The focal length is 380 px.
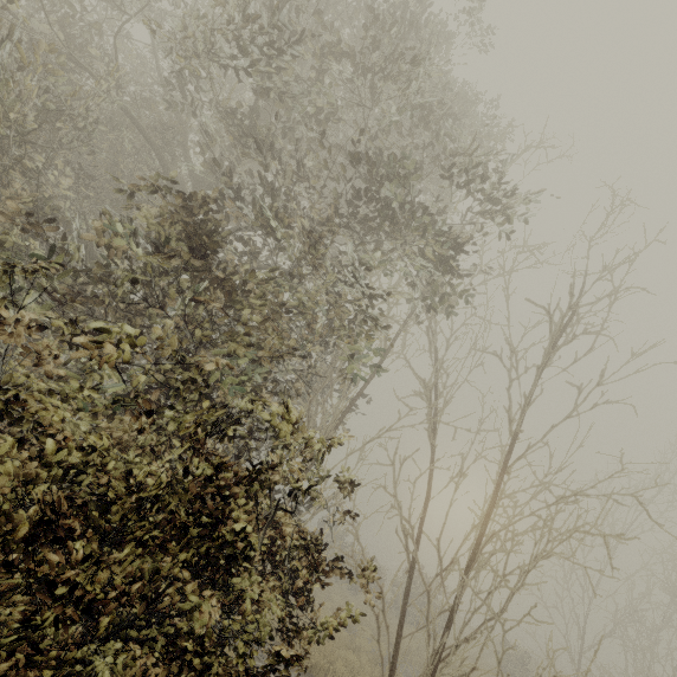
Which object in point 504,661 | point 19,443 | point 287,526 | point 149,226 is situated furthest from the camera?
point 504,661

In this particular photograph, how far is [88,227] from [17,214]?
468 cm

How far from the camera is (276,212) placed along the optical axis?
236 inches

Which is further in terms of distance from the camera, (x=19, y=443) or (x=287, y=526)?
(x=287, y=526)

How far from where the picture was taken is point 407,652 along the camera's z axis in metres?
17.4

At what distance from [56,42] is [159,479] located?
11.1 m

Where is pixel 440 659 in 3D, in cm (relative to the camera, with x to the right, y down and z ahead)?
(157, 490, 555)

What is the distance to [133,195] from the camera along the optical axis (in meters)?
5.14

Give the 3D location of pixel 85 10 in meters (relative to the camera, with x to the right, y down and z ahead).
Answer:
(-5.22, -6.81, 8.32)

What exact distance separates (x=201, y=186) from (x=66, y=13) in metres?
4.53

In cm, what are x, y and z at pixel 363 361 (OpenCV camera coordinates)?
(38, 34, 555)

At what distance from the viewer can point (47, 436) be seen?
8.19 ft

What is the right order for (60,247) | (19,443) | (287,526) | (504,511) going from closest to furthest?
(19,443) → (287,526) → (60,247) → (504,511)

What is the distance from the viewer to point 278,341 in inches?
189

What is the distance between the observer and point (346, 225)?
6.86 metres

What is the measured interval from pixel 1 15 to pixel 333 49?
594cm

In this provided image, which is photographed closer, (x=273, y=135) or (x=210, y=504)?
(x=210, y=504)

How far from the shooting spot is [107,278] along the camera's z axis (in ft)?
16.2

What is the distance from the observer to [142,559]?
7.08 feet

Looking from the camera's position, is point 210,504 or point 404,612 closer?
point 210,504

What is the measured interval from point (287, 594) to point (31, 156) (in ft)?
28.5

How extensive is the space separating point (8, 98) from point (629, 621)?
90.6ft

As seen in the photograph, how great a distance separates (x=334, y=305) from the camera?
19.9 feet
